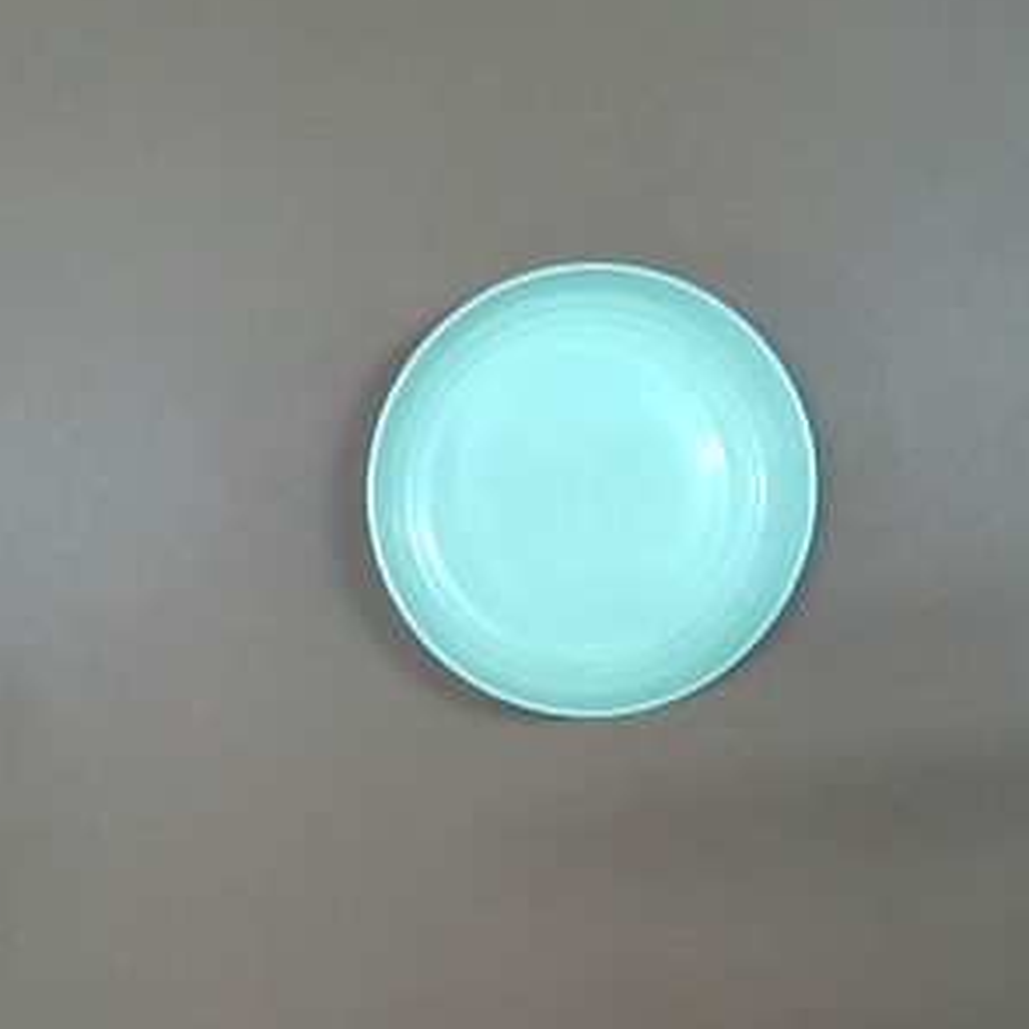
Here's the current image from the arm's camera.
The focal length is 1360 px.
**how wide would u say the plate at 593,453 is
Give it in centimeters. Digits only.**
19.8

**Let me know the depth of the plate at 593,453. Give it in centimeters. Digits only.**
61.5

